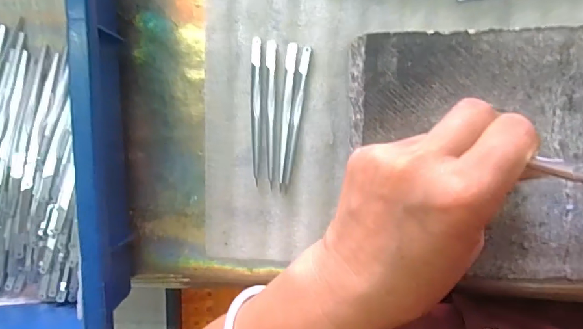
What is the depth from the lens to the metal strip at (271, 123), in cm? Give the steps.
Opposite edges: (271, 39), (270, 188)
Real size across the view ≈ 11.2 cm
Size in pixels = √((271 − 270)² + (188 − 39)²) = 149 px
Focal length ≈ 420 px
Depth = focal length × real size / size in pixels = 420 × 11.2 / 149 = 31.6 cm
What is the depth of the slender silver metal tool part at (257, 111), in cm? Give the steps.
Opposite edges: (256, 36), (256, 184)
Real size across the view ≈ 11.2 cm
Size in pixels = 184 − 36 = 148 px
Depth = focal length × real size / size in pixels = 420 × 11.2 / 148 = 31.8 cm
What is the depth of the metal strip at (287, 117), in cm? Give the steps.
Opposite edges: (292, 43), (280, 190)
Real size across the view ≈ 11.1 cm
Size in pixels = √((292 − 280)² + (190 − 43)²) = 147 px
Depth = focal length × real size / size in pixels = 420 × 11.1 / 147 = 31.7 cm
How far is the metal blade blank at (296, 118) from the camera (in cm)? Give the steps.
Opposite edges: (307, 46), (284, 192)
Real size across the view ≈ 11.1 cm
Size in pixels = √((307 − 284)² + (192 − 46)²) = 148 px
Depth = focal length × real size / size in pixels = 420 × 11.1 / 148 = 31.5 cm
